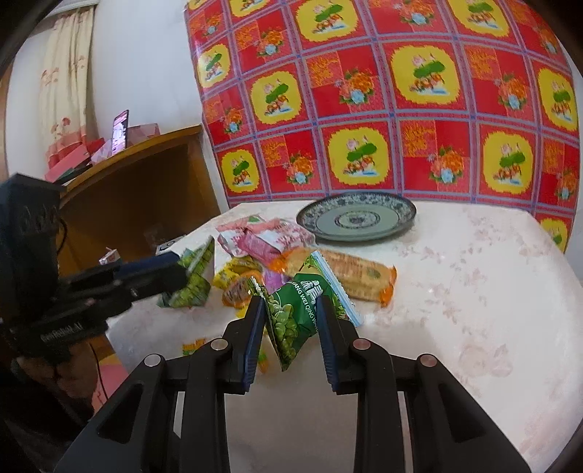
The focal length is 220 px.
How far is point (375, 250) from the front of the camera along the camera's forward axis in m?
0.24

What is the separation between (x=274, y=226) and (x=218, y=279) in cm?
8.4

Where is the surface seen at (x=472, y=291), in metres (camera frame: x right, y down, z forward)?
(0.157, 0.041, 0.146)

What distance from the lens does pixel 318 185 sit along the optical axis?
1.459 ft

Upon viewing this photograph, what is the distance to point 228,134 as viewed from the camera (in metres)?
0.48

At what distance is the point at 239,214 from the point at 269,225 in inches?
9.68

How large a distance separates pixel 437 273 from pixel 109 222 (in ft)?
2.87

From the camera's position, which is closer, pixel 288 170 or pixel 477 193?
pixel 477 193

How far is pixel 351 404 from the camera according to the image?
0.10m

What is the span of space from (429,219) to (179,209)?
0.68 meters

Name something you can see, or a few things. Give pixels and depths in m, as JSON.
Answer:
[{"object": "orange cracker pack", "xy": [353, 273], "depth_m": 0.170}, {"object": "blue-patterned plate", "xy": [357, 218], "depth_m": 0.317}, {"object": "wooden cabinet", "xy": [139, 197], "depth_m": 0.660}]

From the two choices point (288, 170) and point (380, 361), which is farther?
point (288, 170)

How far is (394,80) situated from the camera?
0.27m

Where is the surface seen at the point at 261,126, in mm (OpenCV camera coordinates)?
(-68, -254, 431)

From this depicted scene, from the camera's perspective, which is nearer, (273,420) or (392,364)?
(392,364)

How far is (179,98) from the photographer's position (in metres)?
0.49

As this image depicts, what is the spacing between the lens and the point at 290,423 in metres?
0.10

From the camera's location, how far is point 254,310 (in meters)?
0.10
